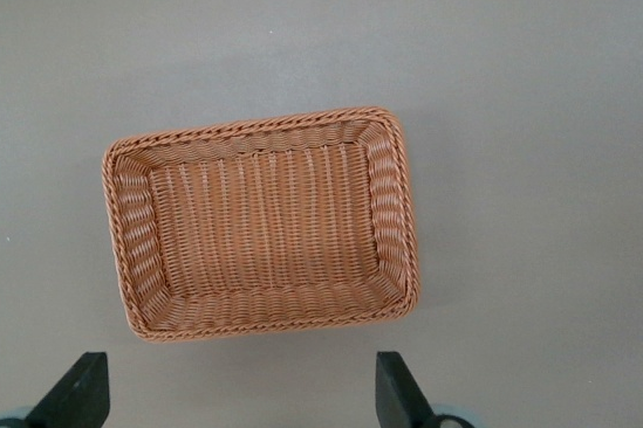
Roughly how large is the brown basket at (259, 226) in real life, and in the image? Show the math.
True span ≈ 34.2 cm
Opposite edges: (113, 244), (411, 209)
Span in pixels = √((411 - 113)² + (244 - 209)²) = 300 px
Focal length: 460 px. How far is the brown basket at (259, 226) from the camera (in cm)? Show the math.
Depth = focal length · true span / span in pixels = 460 · 34.2 / 300 = 52.4 cm
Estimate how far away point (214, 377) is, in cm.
59.9
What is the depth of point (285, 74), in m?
0.562
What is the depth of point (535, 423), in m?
0.581
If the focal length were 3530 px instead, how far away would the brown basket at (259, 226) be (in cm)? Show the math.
Depth = focal length · true span / span in pixels = 3530 · 34.2 / 300 = 402.4 cm
